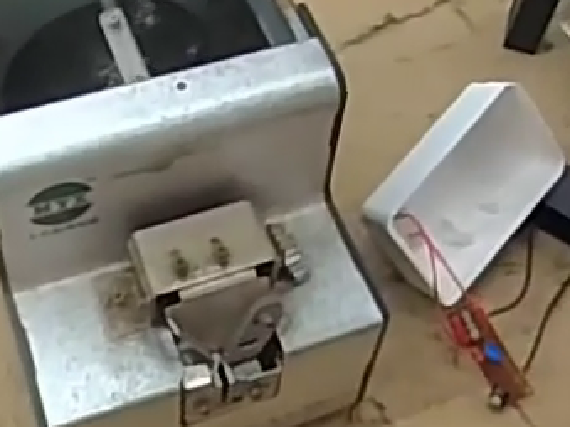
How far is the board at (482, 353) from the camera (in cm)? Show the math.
Edge pixels: (457, 303), (517, 407)
Real size ≈ 4.9 cm
Size in the image = √((517 − 457)² + (407 − 303)²) = 120 px
Focal length ≈ 1040 px
Depth = focal length × real size ÷ size in the image = 1040 × 4.9 ÷ 120 = 42.5 cm
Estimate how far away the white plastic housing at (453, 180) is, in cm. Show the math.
Edge pixels: (539, 109), (397, 270)
Real size ≈ 9.3 cm
Size in the image = √((539 − 397)² + (270 − 109)²) = 215 px
Depth = focal length × real size ÷ size in the image = 1040 × 9.3 ÷ 215 = 45.0 cm
